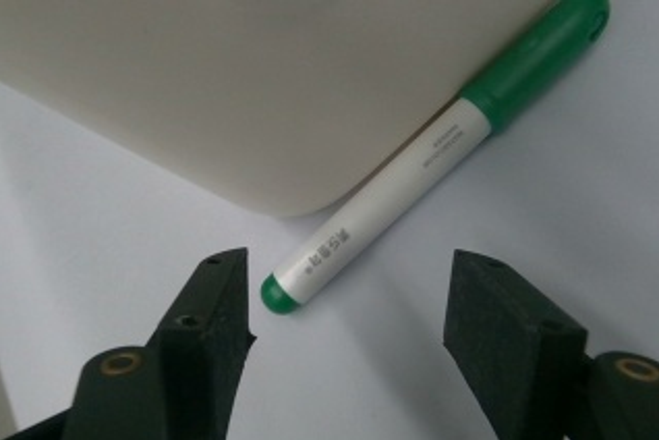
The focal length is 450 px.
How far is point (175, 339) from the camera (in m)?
0.07
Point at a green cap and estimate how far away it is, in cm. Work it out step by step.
Location: (531, 63)
Edge pixels: (521, 35), (557, 75)
Span in pixels = √((557 − 521)² + (75 − 35)²) = 54 px
Real span ≈ 1.6 cm
Depth = focal length × real span / span in pixels = 450 × 1.6 / 54 = 13.3 cm
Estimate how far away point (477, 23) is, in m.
0.12
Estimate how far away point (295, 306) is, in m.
0.15
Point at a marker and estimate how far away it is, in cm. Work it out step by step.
Location: (498, 94)
Edge pixels: (420, 136), (451, 169)
Span in pixels = √((451 − 420)² + (169 − 136)²) = 45 px
Real span ≈ 1.4 cm
Depth = focal length × real span / span in pixels = 450 × 1.4 / 45 = 14.0 cm
